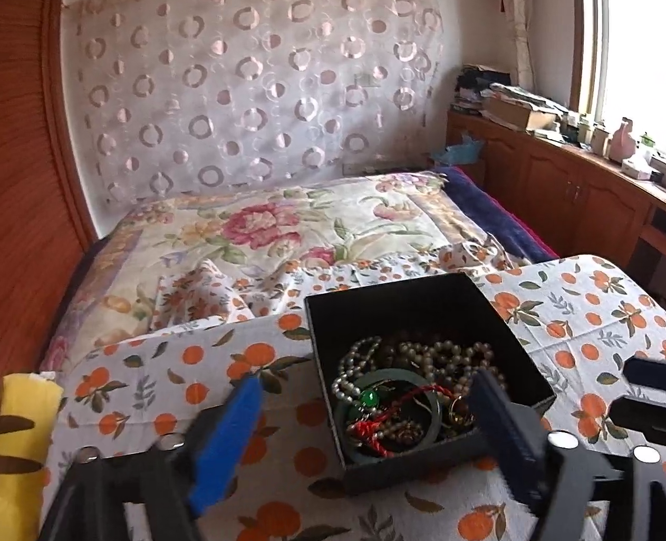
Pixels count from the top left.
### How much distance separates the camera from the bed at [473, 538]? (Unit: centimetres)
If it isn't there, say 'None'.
Approx. 12.6 centimetres

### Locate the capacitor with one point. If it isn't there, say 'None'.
None

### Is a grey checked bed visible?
No

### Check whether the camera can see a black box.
Yes

